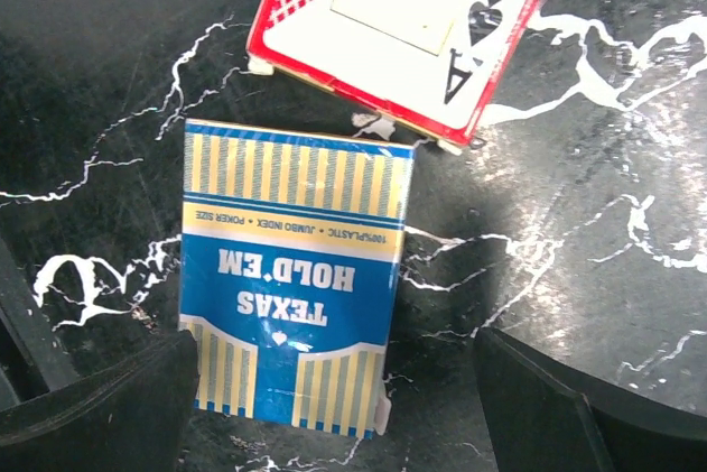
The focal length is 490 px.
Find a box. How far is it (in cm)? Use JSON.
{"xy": [294, 195], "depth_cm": 13.8}
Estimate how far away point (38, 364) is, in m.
0.197
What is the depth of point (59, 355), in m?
0.187
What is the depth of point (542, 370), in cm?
10.2
